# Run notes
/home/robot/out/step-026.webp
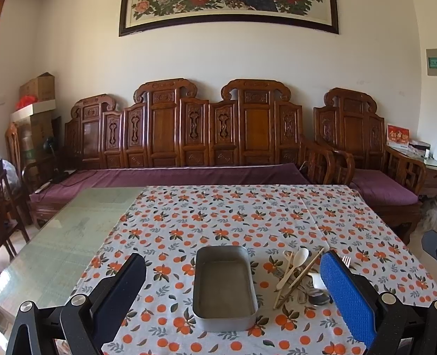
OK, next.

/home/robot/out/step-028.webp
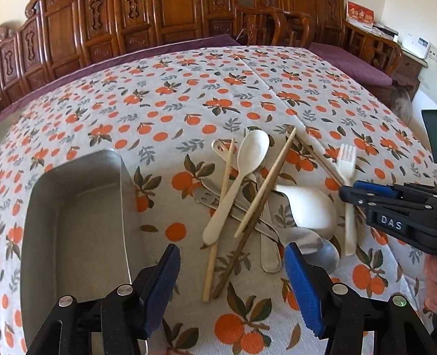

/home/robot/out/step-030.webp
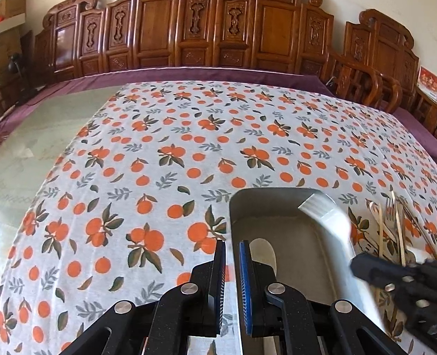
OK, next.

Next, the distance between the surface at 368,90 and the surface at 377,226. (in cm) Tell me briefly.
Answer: Around 78 centimetres, point to point.
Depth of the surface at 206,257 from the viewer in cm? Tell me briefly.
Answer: Roughly 23 centimetres.
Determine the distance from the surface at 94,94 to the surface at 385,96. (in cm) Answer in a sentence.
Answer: The distance is about 120 centimetres.
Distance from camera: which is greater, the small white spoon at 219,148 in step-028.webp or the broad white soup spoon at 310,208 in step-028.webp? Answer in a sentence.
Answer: The small white spoon is more distant.
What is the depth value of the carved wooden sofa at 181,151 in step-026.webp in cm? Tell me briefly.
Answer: Approximately 162 centimetres.
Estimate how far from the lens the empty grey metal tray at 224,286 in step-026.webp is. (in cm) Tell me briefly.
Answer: 45 centimetres from the camera.
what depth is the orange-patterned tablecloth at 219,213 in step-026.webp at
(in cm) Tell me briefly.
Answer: Roughly 76 centimetres from the viewpoint.
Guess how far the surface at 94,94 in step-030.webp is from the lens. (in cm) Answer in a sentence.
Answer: I'd estimate 57 centimetres.
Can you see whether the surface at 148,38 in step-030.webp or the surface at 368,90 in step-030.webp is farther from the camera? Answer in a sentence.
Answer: That would be the surface at 148,38 in step-030.webp.
